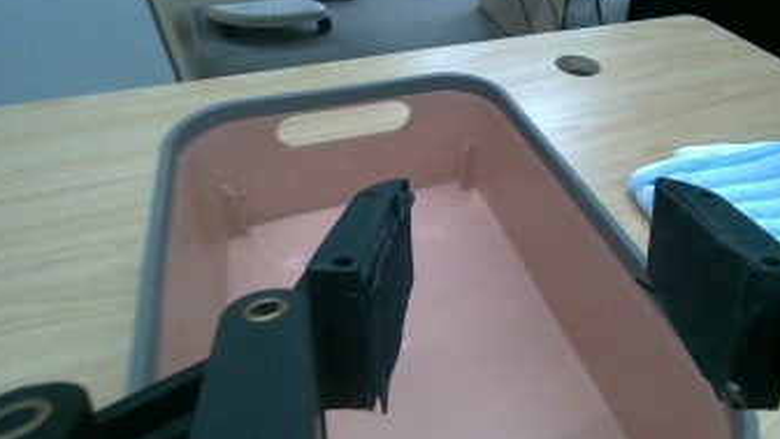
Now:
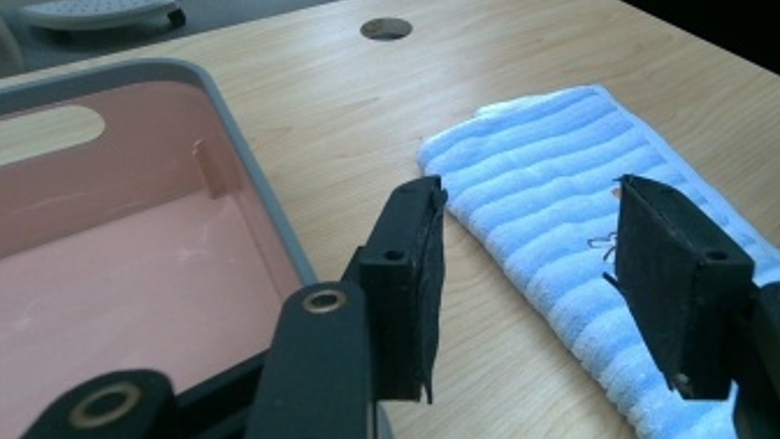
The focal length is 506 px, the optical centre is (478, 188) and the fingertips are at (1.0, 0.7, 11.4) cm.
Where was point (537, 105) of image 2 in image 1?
[736, 152]
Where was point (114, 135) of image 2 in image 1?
[411, 128]
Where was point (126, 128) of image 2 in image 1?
[422, 124]
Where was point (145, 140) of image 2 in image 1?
[430, 135]
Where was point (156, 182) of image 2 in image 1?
[423, 170]
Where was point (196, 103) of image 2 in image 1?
[486, 112]
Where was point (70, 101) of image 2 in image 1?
[396, 98]
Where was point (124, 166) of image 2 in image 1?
[409, 153]
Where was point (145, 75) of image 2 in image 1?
[449, 85]
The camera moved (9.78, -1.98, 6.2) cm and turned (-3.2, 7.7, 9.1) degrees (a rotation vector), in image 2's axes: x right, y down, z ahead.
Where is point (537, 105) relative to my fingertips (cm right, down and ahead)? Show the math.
Same point in image 1: (736, 152)
Lens distortion: small
Corrected for the turn = (736, 152) rotated by (3.2, -7.7, -9.1) degrees = (647, 93)
Parallax in x = 647 - 537 = 110 px
Pixels from centre = 647 - 478 = 169 px
Depth = (focal length * move right - pixels from centre * move ahead) / parallax = (506 * 9.78 - 169 * 6.2) / 110 = (4948.68 - 1047.8) / 110 = 3900.88 / 110 = 35.5 cm
Right of the camera = (x - centre x) * depth / focal length = (537 - 478) * 35.5 / 506 = 4.1 cm
Down from the camera = (y - centre y) * depth / focal length = (105 - 188) * 35.5 / 506 = -5.8 cm
Offset = (right, down, depth) - fingertips = (4.1, -5.8, 35.5) - (1.0, 0.7, 11.4) = (3.1, -6.5, 24.1) cm
Would closing now pinch that exact spot? no
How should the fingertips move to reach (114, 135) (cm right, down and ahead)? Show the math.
Same point in image 1: (411, 128)
Lens distortion: small
Corrected for the turn = (411, 128) rotated by (3.2, -7.7, -9.1) degrees = (328, 114)
Parallax in x = 328 - 114 = 214 px
Pixels from centre = 328 - 478 = -150 px
Depth = (focal length * move right - pixels from centre * move ahead) / parallax = (506 * 9.78 - (-150) * 6.2) / 214 = (4948.68 - (-930)) / 214 = 5878.68 / 214 = 27.5 cm
Right of the camera ≈ -20.0 cm
Down from the camera ≈ -2.9 cm
Offset = (right, down, depth) - fingertips = (-20.0, -2.9, 27.5) - (1.0, 0.7, 11.4) = (-21.0, -3.6, 16.1) cm
Would closing now pinch that exact spot? no
